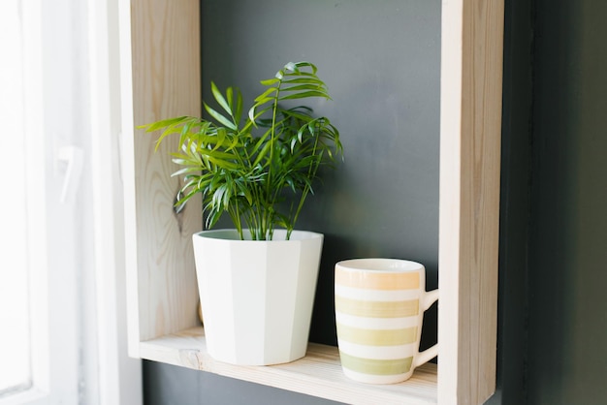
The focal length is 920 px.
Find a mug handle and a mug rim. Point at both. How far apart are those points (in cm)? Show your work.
Mug handle: at (433, 349), depth ≈ 81.4 cm
Mug rim: at (380, 264), depth ≈ 86.4 cm
Offset across the image ≈ 8.3 cm
Depth offset = 86.4 − 81.4 = 5.0 cm
Total distance = √(offset across the image² + depth offset²) = √(8.3² + 5.0²) = 9.7 cm
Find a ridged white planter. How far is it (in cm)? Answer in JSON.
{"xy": [257, 295], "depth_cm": 85.3}
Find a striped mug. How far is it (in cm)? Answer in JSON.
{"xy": [381, 318], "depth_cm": 79.5}
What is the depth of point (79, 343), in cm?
105.8
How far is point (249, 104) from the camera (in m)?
0.999
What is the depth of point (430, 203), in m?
0.880
